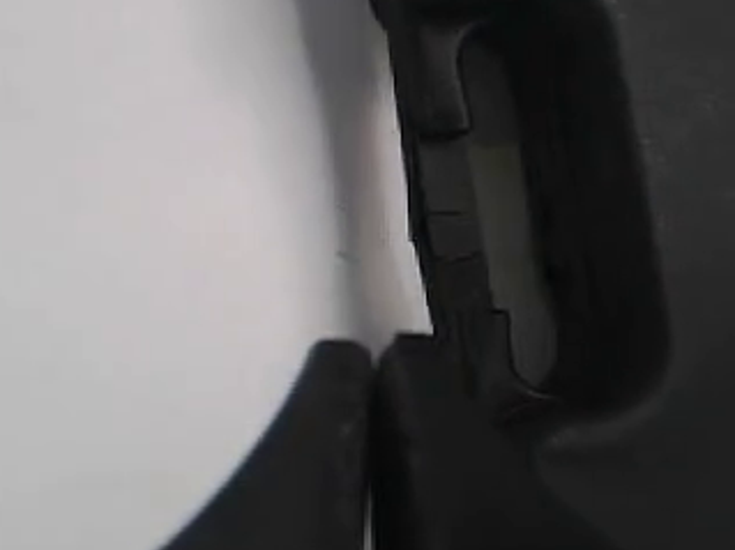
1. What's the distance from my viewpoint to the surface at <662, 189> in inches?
10.8in.
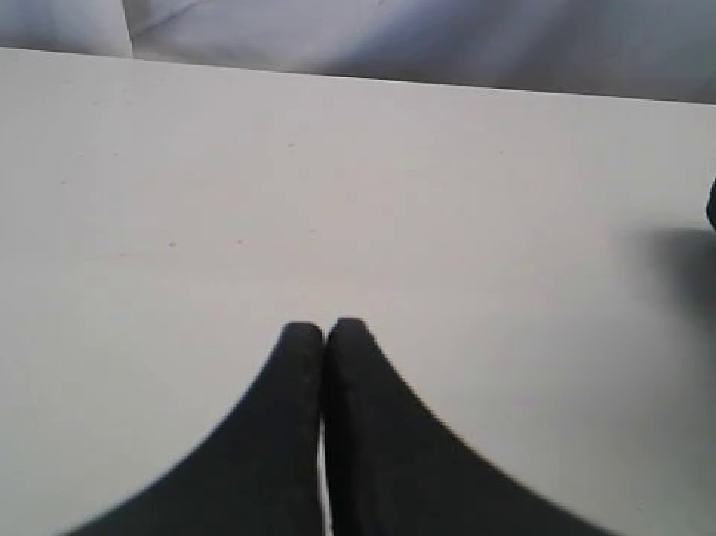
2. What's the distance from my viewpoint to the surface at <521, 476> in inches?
13.3in.
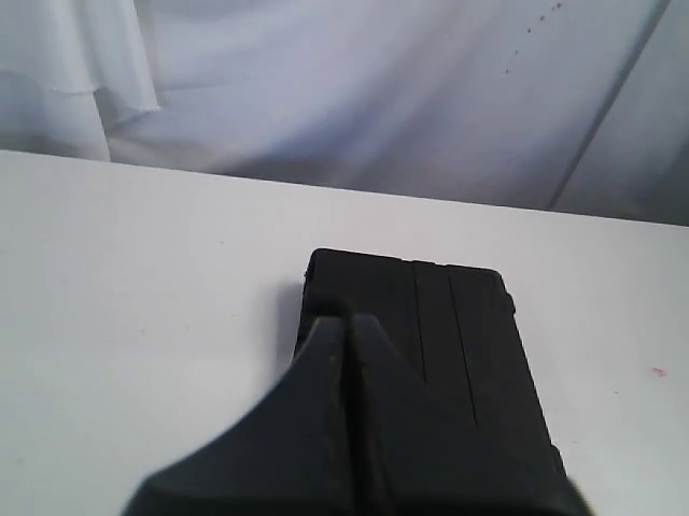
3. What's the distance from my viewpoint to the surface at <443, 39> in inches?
32.8in.
